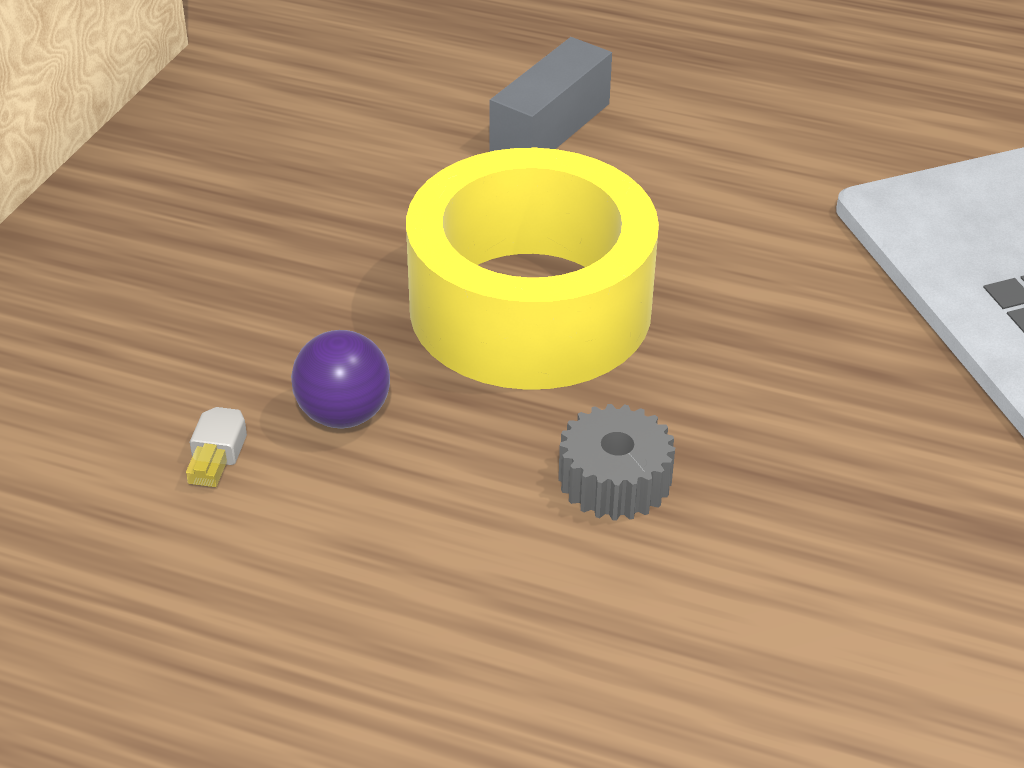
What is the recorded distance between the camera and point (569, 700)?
1.980 ft

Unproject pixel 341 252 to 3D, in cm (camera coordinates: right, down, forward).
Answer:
(-7.8, -6.0, 78.8)

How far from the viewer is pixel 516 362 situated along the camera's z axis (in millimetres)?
711

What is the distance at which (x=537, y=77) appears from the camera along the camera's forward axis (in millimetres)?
839

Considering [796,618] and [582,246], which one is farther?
[582,246]

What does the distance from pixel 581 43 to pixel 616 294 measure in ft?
0.686

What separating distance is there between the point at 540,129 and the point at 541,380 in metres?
0.163

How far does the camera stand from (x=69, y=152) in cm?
83.9

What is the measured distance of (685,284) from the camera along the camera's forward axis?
773 mm

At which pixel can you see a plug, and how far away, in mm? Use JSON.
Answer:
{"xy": [215, 445], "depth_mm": 679}

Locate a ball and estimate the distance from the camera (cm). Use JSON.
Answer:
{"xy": [340, 379], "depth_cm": 67.6}

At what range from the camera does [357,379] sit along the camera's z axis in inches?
26.67

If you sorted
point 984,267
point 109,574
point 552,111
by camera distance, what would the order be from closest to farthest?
point 109,574, point 984,267, point 552,111

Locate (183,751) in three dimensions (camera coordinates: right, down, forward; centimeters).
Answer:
(-11.2, 12.6, 58.7)

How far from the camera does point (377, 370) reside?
684mm

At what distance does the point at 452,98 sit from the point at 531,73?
5.7 cm

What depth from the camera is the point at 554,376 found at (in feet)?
2.353

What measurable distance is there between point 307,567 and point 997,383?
0.962ft

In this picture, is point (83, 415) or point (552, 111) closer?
point (83, 415)
